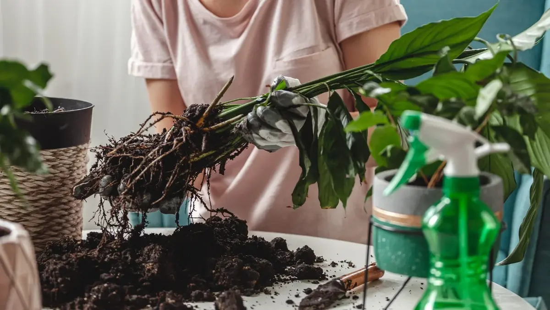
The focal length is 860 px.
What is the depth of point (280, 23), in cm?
177.8
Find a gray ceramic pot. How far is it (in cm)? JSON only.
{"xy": [407, 222], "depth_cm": 102.0}
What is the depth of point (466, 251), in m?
0.915
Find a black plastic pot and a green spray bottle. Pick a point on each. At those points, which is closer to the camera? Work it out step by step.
Black plastic pot: pixel (58, 123), depth ≈ 138.9 cm
Green spray bottle: pixel (453, 213), depth ≈ 91.5 cm
Depths: 91.5 < 138.9
Closer to the camera: green spray bottle
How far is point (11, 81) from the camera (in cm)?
90.8
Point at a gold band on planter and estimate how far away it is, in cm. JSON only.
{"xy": [406, 218], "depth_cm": 101.9}
